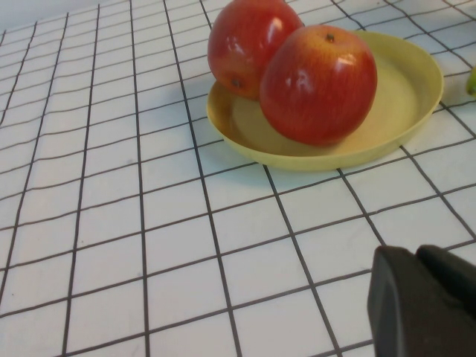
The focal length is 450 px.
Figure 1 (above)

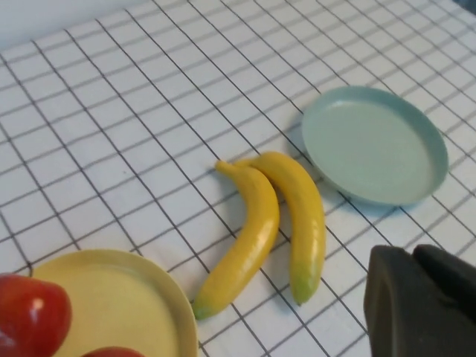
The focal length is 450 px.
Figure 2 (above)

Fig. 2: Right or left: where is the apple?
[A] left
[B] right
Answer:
A
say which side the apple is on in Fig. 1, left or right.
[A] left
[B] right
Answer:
B
